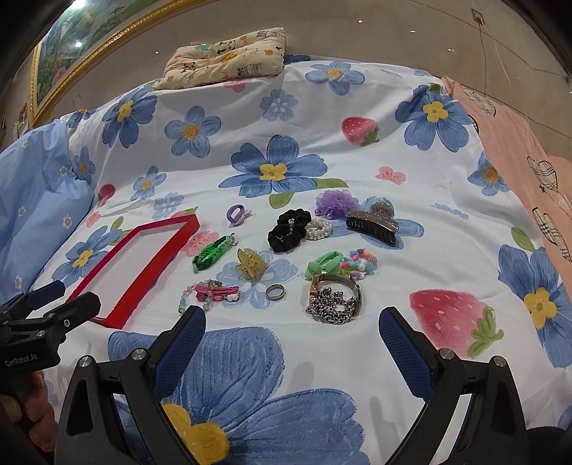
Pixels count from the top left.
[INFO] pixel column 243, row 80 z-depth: 20 inches
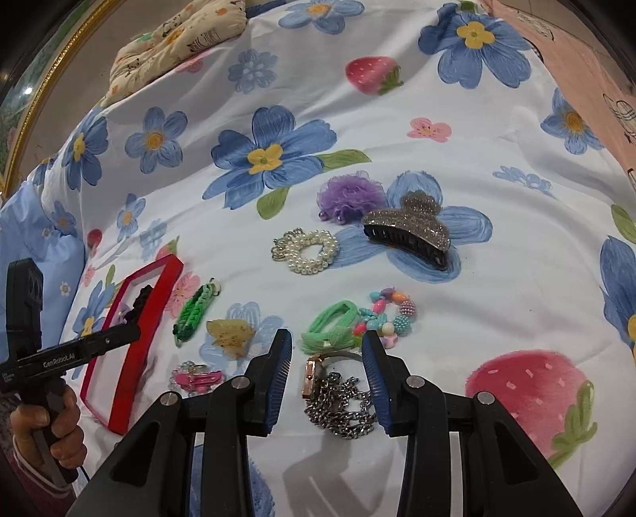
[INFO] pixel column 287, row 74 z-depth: 15 inches
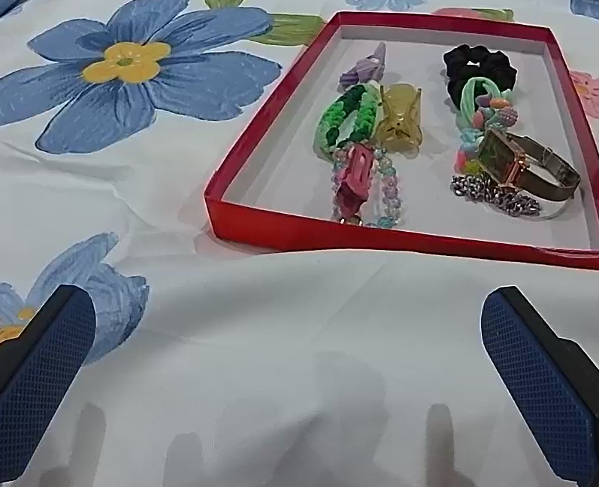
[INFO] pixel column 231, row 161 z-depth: 10 inches
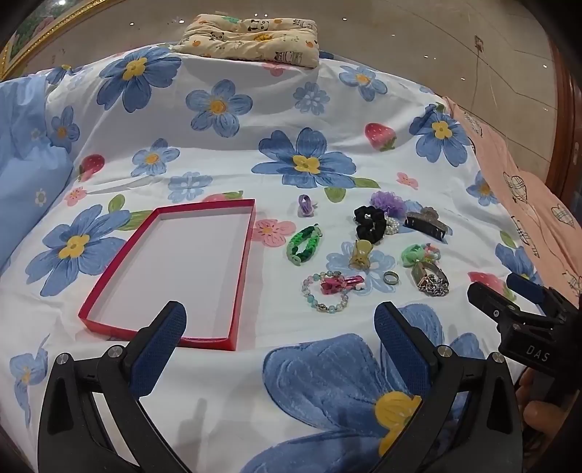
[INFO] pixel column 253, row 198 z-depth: 18 inches
